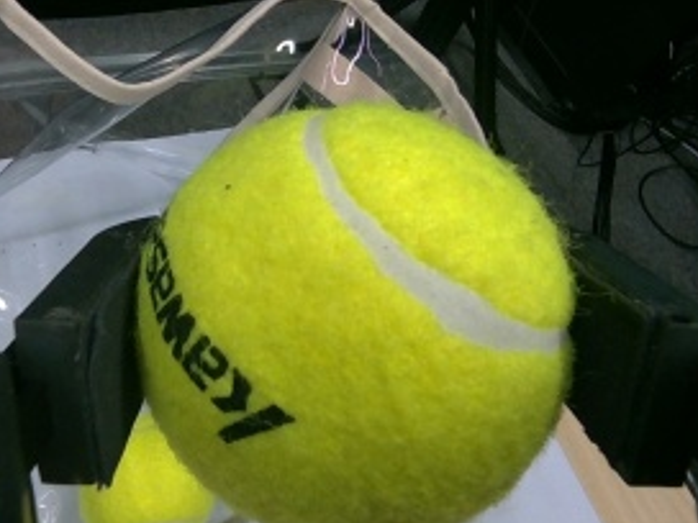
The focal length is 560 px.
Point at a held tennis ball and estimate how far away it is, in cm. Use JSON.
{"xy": [355, 321], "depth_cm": 6.3}
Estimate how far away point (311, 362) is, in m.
0.064
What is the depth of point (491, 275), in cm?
6.5
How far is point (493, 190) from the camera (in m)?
0.072
